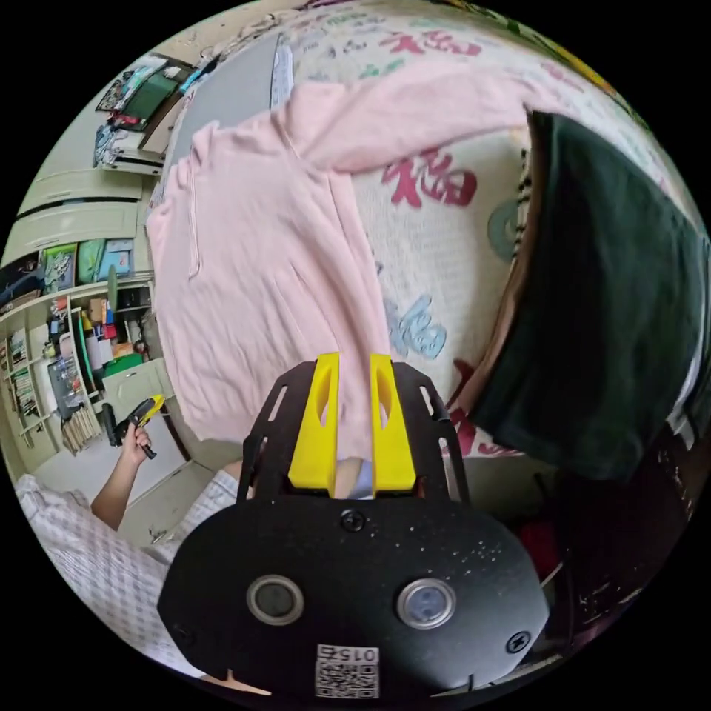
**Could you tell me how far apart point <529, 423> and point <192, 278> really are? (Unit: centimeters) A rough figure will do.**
75 centimeters

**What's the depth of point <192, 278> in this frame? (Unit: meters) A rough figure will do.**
0.41 meters

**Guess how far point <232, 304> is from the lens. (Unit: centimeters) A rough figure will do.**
39 centimeters

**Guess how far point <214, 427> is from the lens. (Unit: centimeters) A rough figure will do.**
55 centimeters

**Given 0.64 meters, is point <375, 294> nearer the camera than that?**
Yes

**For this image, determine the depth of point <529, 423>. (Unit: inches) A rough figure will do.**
9 inches

